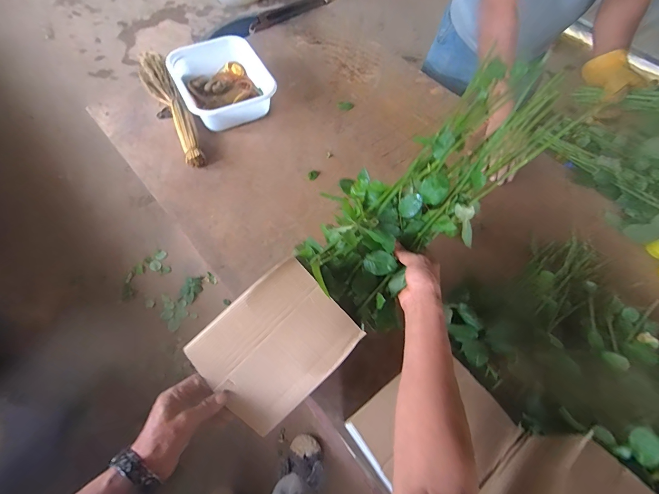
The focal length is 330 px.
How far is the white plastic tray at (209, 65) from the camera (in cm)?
94.3
